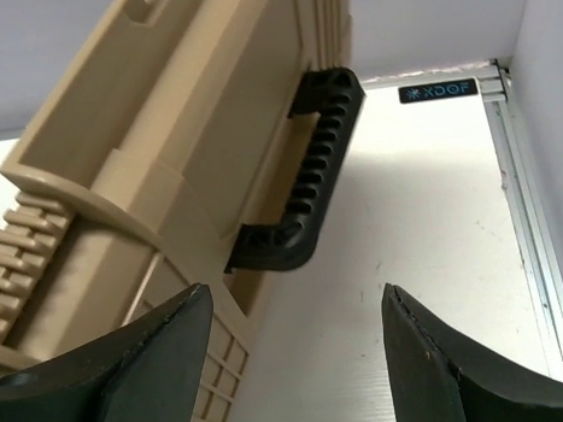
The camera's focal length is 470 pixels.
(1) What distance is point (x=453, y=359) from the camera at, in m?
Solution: Approximately 0.083 m.
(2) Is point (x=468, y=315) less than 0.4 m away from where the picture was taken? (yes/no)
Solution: No.
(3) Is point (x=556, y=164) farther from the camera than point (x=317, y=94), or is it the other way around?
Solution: Point (x=556, y=164).
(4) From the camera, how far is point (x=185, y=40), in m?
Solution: Approximately 0.218 m.
